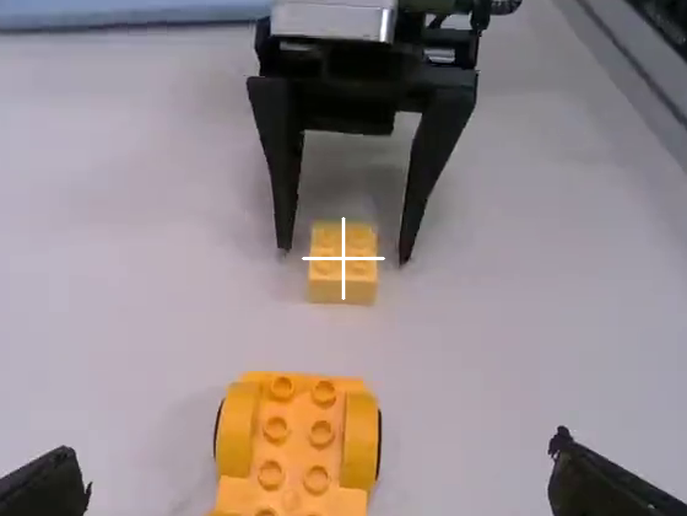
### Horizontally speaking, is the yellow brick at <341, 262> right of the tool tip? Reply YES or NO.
YES

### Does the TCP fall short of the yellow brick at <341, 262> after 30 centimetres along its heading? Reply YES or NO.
NO

